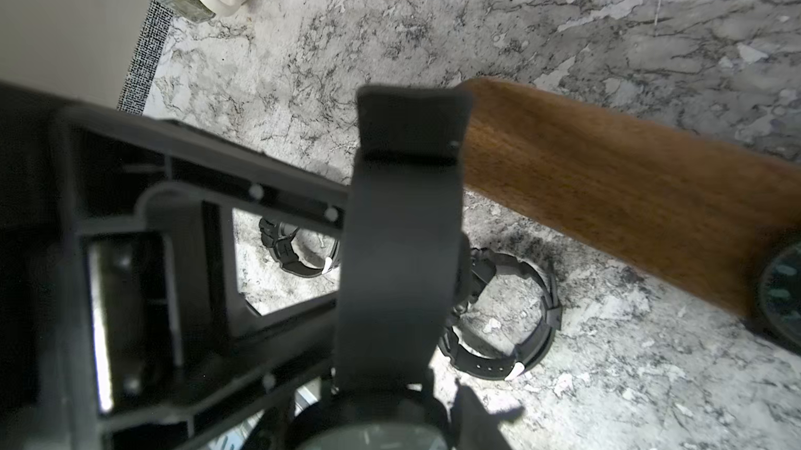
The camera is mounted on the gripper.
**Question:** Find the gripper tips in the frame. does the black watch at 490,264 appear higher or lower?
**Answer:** higher

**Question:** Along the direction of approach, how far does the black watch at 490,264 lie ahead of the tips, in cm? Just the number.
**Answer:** 10

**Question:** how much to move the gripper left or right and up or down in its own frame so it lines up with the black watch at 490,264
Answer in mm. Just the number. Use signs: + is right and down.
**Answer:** [+65, +27]

